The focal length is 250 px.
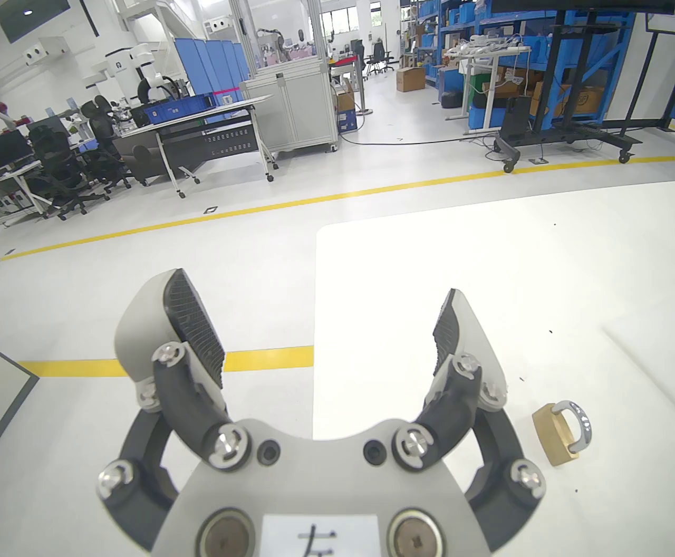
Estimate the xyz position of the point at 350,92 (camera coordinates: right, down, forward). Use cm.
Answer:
(29.6, -249.9, 327.2)

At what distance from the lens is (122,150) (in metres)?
3.040

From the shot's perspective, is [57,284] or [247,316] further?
[57,284]

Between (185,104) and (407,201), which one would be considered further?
(185,104)

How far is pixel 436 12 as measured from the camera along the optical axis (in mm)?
3914

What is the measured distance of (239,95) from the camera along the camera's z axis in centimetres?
283.2

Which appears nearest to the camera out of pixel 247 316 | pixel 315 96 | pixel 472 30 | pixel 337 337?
pixel 337 337

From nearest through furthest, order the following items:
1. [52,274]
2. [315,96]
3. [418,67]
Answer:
[52,274]
[315,96]
[418,67]

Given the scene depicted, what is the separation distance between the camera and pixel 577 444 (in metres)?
0.187

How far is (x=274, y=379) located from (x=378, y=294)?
0.831 metres

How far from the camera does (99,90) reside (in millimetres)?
3304

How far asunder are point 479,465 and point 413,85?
616.2 cm

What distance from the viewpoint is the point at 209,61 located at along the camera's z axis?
4.888 m

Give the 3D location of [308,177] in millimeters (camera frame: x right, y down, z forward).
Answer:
(-199, -1027, 2518)

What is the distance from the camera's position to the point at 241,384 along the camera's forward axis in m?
1.047

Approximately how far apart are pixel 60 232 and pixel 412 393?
4.173 metres

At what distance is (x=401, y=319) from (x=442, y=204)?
5.657 ft

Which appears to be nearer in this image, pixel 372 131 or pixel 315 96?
pixel 315 96

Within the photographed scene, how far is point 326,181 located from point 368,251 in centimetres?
212.6

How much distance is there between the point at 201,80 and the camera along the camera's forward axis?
4.916m

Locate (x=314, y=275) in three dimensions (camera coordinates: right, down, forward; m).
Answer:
(-0.078, -0.025, 1.470)

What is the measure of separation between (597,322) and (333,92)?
341.1cm

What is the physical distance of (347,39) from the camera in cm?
545.7
